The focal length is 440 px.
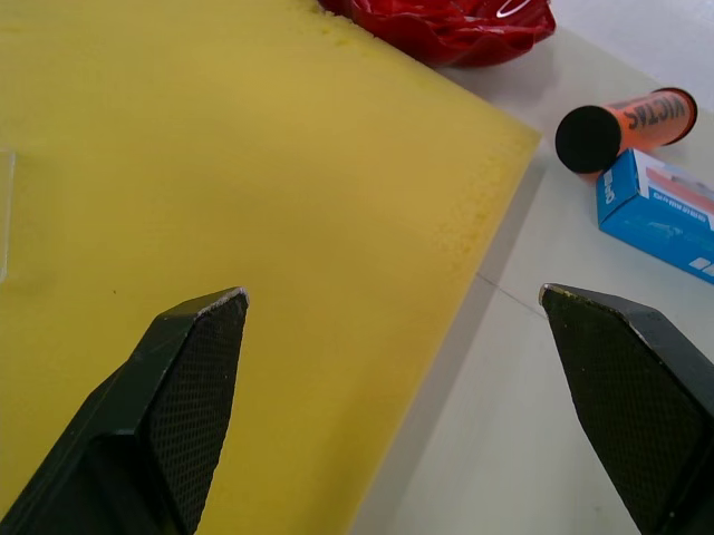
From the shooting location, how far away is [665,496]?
0.06m

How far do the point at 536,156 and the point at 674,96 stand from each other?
0.15 m

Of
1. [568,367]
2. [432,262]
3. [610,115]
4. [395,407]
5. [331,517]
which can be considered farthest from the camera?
[610,115]

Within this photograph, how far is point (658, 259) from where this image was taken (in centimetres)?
28.2

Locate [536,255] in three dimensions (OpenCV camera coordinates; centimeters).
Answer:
(9.6, -0.5, 23.6)

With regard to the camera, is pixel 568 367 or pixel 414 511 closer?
pixel 568 367

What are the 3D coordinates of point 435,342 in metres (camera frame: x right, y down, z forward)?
(0.031, 0.031, 0.177)

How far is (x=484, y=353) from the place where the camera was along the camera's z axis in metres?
0.19

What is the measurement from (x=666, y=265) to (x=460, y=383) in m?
0.20

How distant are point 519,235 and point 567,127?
104 millimetres

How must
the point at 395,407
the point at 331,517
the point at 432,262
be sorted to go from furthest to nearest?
the point at 432,262 → the point at 395,407 → the point at 331,517

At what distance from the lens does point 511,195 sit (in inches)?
9.87

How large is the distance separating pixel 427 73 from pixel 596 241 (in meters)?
0.15

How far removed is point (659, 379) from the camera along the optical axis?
2.49 inches

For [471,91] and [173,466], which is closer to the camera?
[173,466]

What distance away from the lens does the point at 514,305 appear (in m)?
0.21

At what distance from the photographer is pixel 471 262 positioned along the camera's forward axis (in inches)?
8.22

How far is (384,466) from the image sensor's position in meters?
0.14

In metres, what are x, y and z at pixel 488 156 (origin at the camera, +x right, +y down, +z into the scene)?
(0.078, -0.065, 0.263)

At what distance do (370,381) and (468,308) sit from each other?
0.213ft

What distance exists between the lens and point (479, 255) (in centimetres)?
21.3

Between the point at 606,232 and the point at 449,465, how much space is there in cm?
19.7

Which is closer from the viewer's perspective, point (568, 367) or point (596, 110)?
point (568, 367)
